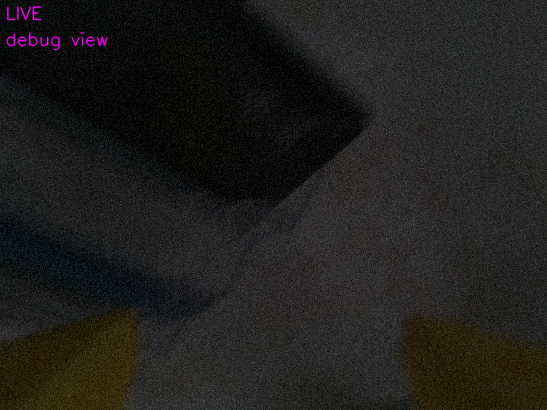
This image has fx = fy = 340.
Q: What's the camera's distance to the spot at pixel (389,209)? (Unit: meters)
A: 0.239
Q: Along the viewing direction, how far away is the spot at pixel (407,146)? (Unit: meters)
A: 0.250
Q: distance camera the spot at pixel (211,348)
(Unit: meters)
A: 0.174
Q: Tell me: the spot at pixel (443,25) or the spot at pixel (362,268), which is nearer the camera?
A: spot at pixel (362,268)
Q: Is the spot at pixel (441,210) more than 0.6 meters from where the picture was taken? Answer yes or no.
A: No.
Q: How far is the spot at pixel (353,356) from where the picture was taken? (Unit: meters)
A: 0.217
